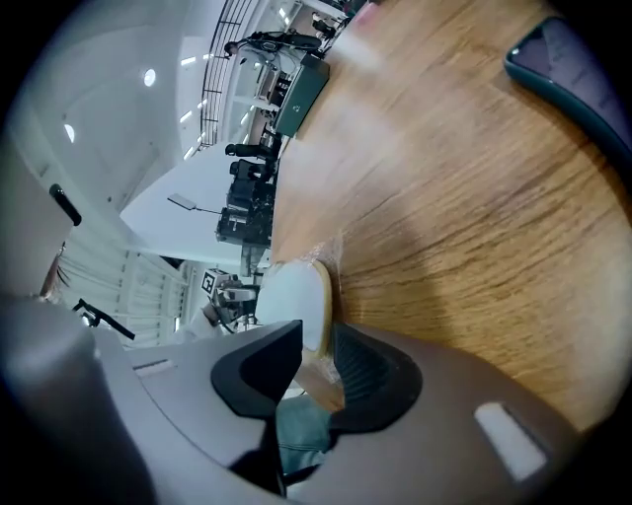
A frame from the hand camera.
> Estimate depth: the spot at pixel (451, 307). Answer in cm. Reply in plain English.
The distance from the camera to the spot at pixel (451, 307) is 5.3 cm.
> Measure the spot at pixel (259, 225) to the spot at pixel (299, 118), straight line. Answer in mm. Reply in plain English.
The 3D distance between the spot at pixel (259, 225) and the spot at pixel (299, 118) comes to 639 mm.
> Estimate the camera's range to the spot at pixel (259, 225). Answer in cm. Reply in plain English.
Along the camera's viewing axis, the spot at pixel (259, 225) is 86.7 cm out.
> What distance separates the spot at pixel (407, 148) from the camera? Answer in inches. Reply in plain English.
The spot at pixel (407, 148) has a depth from the camera of 3.1 in.
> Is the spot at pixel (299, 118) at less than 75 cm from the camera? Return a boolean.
True
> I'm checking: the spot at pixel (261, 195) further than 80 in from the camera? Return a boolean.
False
